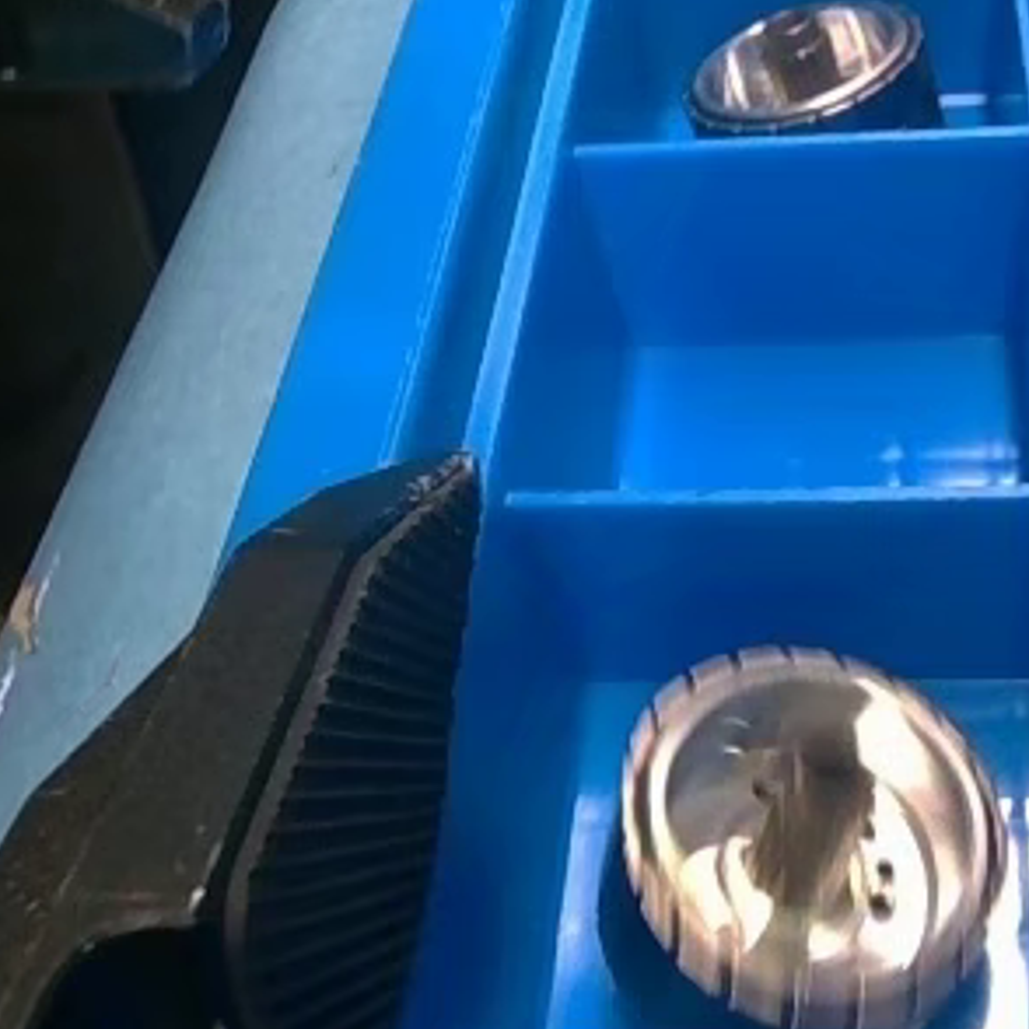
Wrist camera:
How broad is the roller?
Options: 7.9 centimeters | 5.3 centimeters | 3.6 centimeters
3.6 centimeters
Estimate how far from the lens the roller is.
Options: 7.6 centimeters | 12.8 centimeters
12.8 centimeters
